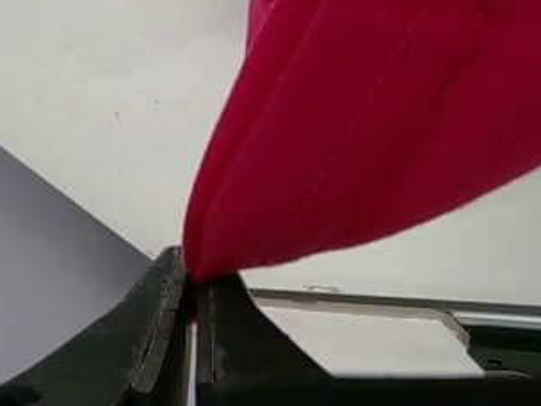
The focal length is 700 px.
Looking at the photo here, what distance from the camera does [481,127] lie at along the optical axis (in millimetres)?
121

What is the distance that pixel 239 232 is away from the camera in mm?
125

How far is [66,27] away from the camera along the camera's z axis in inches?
7.98

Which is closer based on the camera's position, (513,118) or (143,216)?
(513,118)

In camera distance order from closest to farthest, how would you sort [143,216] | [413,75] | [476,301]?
[413,75], [476,301], [143,216]

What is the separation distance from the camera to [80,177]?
0.300 metres

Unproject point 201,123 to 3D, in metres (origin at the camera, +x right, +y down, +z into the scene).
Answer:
(-0.023, -0.026, 0.226)

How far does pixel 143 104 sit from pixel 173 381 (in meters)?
0.154

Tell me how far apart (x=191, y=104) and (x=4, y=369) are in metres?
0.191

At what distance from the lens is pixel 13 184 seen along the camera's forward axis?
1.076 feet

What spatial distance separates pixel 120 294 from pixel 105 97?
0.182m

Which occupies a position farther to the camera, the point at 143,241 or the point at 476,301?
the point at 143,241

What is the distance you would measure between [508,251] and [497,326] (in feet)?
0.235

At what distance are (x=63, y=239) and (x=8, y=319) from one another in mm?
48

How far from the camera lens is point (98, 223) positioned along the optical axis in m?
0.352

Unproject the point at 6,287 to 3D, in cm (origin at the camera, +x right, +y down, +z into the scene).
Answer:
(-13.0, 4.1, 33.3)

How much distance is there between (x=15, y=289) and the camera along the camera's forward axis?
1.105ft

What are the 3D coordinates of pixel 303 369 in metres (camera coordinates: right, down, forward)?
(0.004, 0.020, 0.086)

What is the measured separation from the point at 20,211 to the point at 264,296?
0.421 ft

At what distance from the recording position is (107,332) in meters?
0.096

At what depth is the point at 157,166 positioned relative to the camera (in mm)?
266

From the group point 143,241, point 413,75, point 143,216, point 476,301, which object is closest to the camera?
point 413,75

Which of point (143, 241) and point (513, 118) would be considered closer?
point (513, 118)
